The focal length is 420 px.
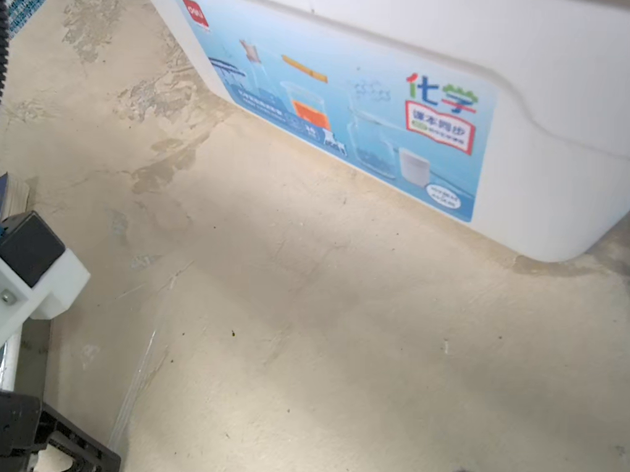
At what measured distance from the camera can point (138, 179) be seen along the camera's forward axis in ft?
1.051

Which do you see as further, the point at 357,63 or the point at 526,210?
the point at 526,210

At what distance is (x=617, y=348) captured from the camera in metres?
0.215

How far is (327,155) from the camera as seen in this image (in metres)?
0.292

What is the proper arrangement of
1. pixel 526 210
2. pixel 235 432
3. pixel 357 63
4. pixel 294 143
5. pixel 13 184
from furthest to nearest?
1. pixel 13 184
2. pixel 294 143
3. pixel 235 432
4. pixel 526 210
5. pixel 357 63

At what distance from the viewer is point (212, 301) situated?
26.2 cm

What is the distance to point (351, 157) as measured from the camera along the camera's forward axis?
25.5cm

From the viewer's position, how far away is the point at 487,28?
128 millimetres

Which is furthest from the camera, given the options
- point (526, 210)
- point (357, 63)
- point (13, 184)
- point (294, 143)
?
point (13, 184)

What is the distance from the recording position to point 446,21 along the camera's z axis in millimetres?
133

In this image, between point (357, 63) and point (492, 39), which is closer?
point (492, 39)

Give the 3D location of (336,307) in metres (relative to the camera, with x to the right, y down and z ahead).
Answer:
(0.010, 0.040, 0.246)

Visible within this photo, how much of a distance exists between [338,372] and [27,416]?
15.2 centimetres

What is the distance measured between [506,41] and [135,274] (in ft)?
0.816

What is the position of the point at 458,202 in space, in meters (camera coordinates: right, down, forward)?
(0.068, -0.015, 0.223)

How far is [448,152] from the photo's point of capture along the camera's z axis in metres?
0.191

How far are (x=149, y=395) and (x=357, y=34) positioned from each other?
21.6 centimetres

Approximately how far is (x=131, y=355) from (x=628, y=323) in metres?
0.269

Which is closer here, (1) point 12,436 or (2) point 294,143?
(1) point 12,436

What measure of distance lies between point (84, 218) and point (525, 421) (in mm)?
318

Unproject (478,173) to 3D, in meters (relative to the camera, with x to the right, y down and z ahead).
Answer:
(0.066, -0.024, 0.193)

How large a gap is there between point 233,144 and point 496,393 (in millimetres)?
225

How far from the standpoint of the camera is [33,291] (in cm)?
18.2
